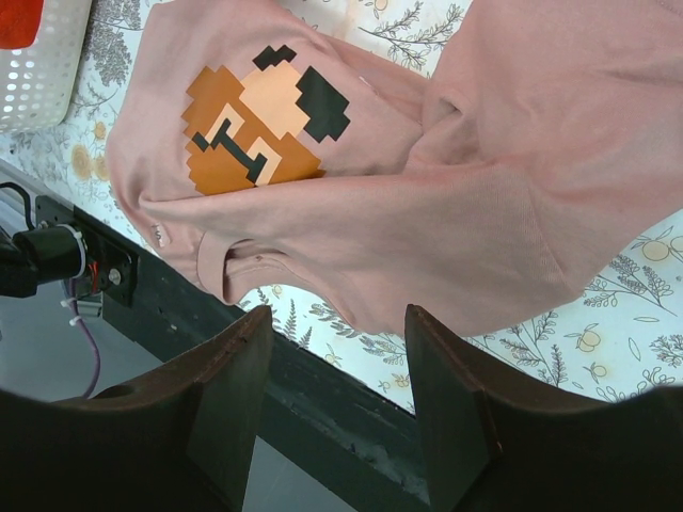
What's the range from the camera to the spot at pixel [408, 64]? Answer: Looks like 262 mm.
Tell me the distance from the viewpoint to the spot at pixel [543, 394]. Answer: 70 mm.
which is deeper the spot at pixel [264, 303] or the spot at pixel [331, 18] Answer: Probably the spot at pixel [264, 303].
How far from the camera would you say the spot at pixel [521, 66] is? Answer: About 230 mm.
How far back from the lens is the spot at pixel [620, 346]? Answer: Maybe 236 mm.
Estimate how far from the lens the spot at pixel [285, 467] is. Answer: 405 mm from the camera.
